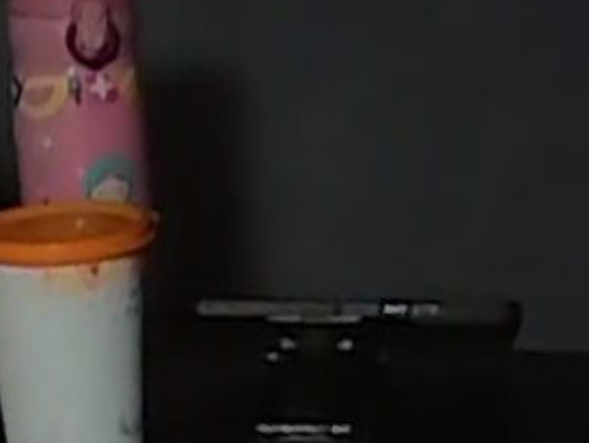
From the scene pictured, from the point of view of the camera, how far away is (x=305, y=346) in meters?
0.735

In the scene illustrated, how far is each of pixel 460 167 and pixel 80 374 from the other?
0.638m

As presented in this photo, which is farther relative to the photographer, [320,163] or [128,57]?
[320,163]

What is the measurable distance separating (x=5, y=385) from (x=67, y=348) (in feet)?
0.120

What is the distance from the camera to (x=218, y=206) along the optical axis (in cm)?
131.3

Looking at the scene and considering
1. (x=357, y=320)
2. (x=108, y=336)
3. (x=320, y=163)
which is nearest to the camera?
(x=108, y=336)

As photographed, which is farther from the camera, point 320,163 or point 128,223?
point 320,163

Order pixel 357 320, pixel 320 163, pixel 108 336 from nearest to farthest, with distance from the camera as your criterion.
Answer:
1. pixel 108 336
2. pixel 357 320
3. pixel 320 163

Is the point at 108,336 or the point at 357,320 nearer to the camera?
the point at 108,336

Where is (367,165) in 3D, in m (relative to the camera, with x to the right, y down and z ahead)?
(0.058, -0.045, 1.229)

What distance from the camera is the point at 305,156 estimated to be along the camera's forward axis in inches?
48.38

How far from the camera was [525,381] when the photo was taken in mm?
775

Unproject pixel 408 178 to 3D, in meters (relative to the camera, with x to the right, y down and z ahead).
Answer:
(0.093, -0.035, 1.255)

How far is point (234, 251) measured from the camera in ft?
4.464

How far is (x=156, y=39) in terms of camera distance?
114.1 cm

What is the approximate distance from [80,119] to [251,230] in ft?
2.149

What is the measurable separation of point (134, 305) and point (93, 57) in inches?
4.82

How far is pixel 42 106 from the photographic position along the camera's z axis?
68.6 cm

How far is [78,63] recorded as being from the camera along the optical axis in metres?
0.675

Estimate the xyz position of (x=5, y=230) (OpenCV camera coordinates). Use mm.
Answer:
(-125, 4, 645)

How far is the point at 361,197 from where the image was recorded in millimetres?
1275

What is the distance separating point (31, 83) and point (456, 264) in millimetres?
746

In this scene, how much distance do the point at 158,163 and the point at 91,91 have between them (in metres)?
0.601
